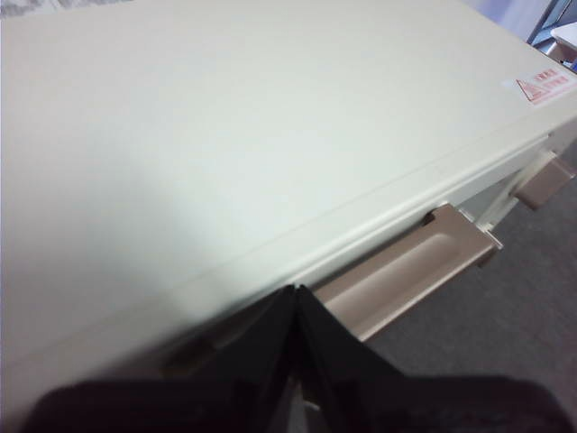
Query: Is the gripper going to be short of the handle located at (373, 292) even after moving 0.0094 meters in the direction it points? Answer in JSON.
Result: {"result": true}
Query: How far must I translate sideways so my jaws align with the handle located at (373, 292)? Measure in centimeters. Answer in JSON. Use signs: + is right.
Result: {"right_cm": 2.7}
